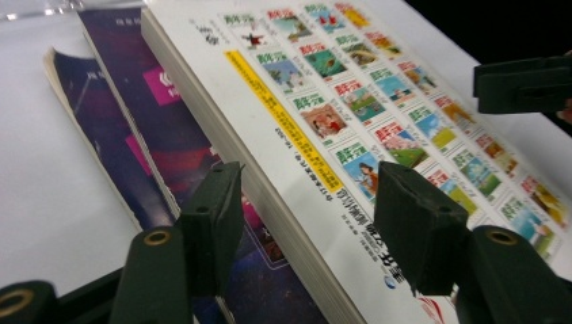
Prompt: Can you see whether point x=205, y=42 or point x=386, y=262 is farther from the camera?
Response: Point x=205, y=42 is the farther one.

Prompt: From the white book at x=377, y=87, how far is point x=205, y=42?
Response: About 107 millimetres.

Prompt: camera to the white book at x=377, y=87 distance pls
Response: About 187 millimetres.

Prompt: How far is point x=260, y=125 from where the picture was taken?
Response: Around 139 millimetres.

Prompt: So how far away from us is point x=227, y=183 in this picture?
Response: Around 82 millimetres.

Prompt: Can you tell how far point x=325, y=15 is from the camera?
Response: It's about 216 millimetres away.

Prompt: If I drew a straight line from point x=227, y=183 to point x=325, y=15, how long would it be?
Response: That's roughly 182 millimetres.

